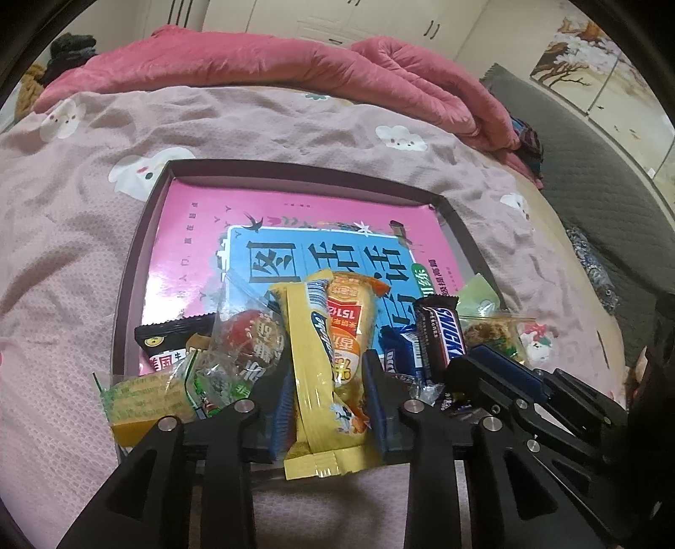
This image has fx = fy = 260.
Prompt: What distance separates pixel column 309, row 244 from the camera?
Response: 207 mm.

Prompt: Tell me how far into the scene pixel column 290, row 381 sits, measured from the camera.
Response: Its depth is about 95 mm.

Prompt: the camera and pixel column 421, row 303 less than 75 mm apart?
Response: No.

